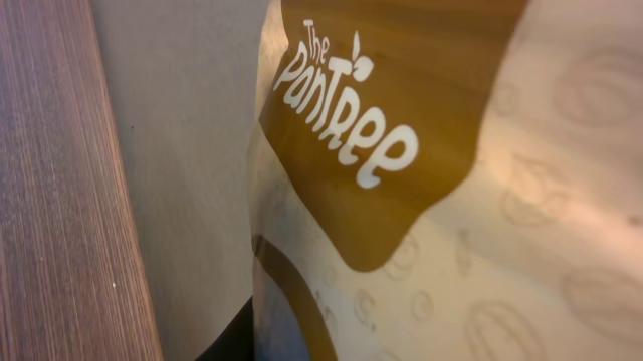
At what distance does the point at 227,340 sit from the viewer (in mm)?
61

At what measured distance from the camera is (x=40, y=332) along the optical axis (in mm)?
166

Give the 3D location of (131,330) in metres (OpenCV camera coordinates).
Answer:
(-0.127, 0.103, 0.220)

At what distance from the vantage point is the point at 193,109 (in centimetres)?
29.5

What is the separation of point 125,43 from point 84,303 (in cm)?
25.5

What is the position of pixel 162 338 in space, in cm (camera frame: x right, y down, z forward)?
(-11.8, 12.1, 24.5)

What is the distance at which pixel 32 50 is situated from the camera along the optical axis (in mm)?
237

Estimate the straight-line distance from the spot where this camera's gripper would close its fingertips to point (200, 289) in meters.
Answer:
0.19

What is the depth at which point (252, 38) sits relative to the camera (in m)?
0.30

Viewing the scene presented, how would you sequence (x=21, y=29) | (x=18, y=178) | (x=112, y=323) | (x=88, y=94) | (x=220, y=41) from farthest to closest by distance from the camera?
(x=220, y=41) → (x=88, y=94) → (x=21, y=29) → (x=112, y=323) → (x=18, y=178)

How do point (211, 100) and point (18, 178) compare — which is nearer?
point (18, 178)

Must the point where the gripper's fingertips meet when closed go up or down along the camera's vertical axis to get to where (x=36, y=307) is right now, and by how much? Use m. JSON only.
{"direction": "down", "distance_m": 0.032}

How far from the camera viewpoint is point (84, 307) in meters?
0.19

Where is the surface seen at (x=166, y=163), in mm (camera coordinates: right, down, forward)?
(-133, -14, 285)

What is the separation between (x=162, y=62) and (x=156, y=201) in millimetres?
138

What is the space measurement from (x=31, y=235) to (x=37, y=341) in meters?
0.06

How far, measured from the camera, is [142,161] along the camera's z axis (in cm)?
28.9

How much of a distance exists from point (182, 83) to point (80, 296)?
0.639 ft

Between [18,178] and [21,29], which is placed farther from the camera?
[21,29]

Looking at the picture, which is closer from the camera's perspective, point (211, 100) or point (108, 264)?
point (108, 264)

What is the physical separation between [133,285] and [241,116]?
0.515 feet

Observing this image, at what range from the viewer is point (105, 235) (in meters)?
0.23

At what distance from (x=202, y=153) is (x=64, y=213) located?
107 millimetres

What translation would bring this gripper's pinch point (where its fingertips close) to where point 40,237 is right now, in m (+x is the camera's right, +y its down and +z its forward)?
(-0.160, -0.002, 0.091)

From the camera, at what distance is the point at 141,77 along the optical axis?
0.31m

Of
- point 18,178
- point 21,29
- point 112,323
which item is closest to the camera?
point 18,178
